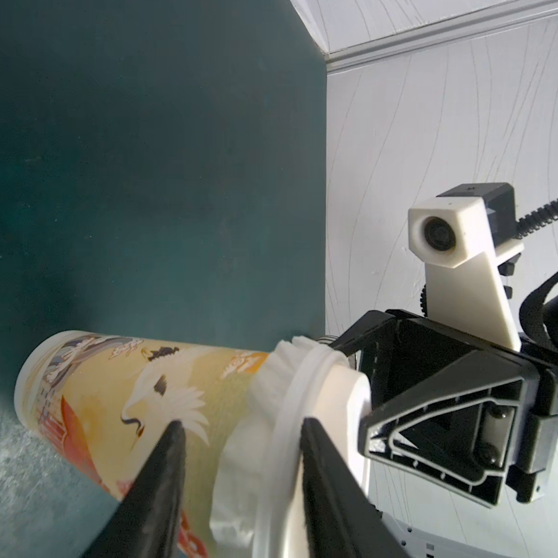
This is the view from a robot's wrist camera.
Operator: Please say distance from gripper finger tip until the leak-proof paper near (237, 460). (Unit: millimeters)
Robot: 5 millimeters
